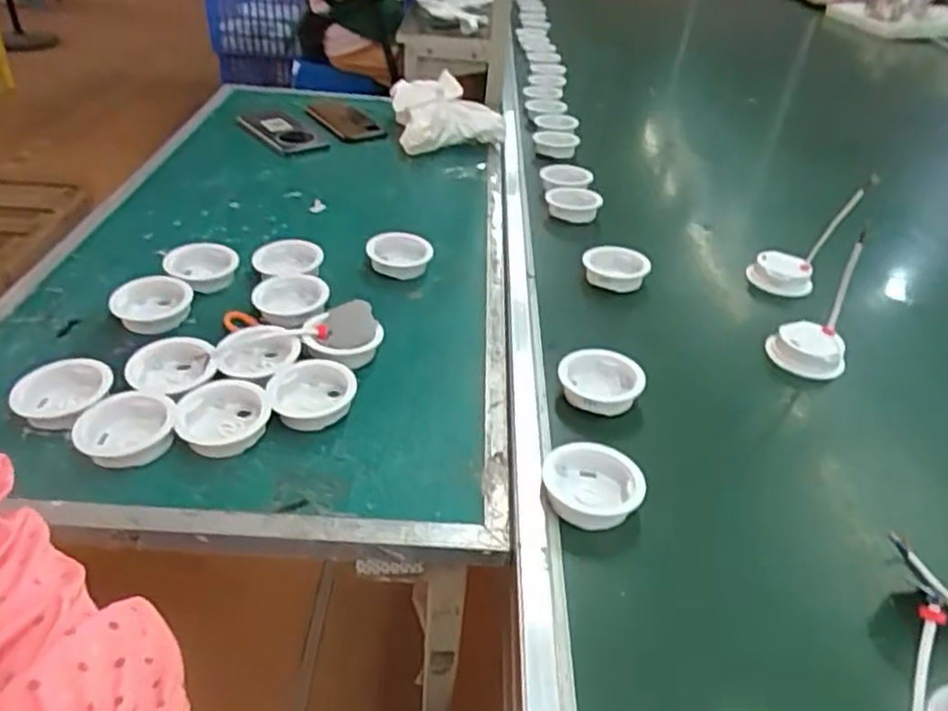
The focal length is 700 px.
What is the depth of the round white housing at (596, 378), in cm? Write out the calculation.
Opposite edges: (558, 379), (646, 379)
Actual size ~ 7.7 cm
Size in the image = 646 - 558 = 88 px
Depth = focal length * actual size / size in the image = 700 * 7.7 / 88 = 61.2 cm
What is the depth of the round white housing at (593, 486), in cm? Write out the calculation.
Opposite edges: (542, 486), (646, 486)
Actual size ~ 7.6 cm
Size in the image = 646 - 542 = 104 px
Depth = focal length * actual size / size in the image = 700 * 7.6 / 104 = 51.2 cm
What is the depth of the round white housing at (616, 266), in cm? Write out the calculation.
Opposite edges: (583, 268), (651, 268)
Actual size ~ 7.5 cm
Size in the image = 651 - 583 = 68 px
Depth = focal length * actual size / size in the image = 700 * 7.5 / 68 = 77.2 cm
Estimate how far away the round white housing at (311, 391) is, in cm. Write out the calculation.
Opposite edges: (265, 390), (357, 390)
Actual size ~ 7.6 cm
Size in the image = 357 - 265 = 92 px
Depth = focal length * actual size / size in the image = 700 * 7.6 / 92 = 57.8 cm
